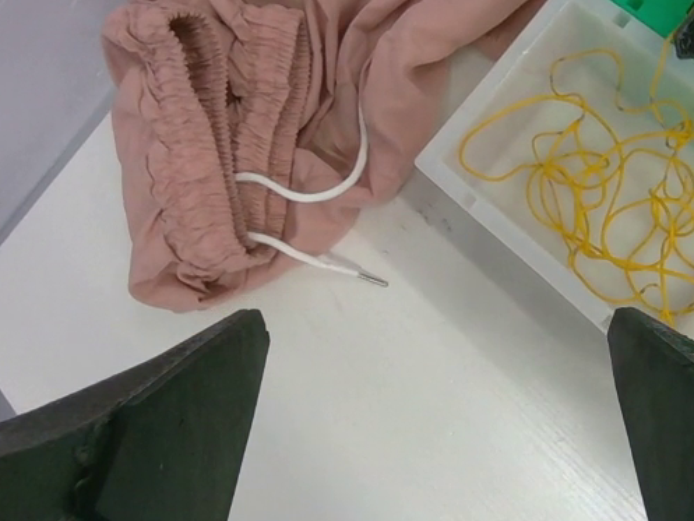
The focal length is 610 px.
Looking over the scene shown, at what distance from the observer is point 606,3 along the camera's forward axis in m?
0.267

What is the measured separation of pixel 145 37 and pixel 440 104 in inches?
6.44

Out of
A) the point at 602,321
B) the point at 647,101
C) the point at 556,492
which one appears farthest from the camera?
the point at 556,492

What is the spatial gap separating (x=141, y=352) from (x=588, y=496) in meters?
0.318

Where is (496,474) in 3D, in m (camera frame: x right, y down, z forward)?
(0.089, 0.127, 0.352)

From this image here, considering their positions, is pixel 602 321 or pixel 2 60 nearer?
pixel 602 321

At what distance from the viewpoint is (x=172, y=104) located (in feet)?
1.142

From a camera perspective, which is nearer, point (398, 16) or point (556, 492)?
point (556, 492)

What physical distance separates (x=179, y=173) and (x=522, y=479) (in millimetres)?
266

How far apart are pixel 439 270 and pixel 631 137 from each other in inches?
5.48

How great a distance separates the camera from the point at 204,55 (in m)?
0.357

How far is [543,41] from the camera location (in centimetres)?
28.6

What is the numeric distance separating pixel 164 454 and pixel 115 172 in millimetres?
414

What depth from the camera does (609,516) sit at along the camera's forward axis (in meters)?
0.324

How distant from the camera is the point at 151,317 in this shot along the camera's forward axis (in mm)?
458

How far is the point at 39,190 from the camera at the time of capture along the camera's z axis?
518 millimetres

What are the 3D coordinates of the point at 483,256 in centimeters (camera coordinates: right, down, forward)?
(8.4, -0.3, 36.1)

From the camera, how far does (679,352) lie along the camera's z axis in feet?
0.331

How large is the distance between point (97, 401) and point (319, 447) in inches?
12.59

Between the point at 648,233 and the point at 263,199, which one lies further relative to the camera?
the point at 263,199

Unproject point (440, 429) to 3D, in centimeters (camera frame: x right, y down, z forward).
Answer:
(5.8, 10.3, 36.7)

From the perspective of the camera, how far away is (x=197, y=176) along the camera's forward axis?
0.356 meters

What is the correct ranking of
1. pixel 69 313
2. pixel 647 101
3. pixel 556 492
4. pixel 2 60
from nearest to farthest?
pixel 647 101 → pixel 556 492 → pixel 2 60 → pixel 69 313
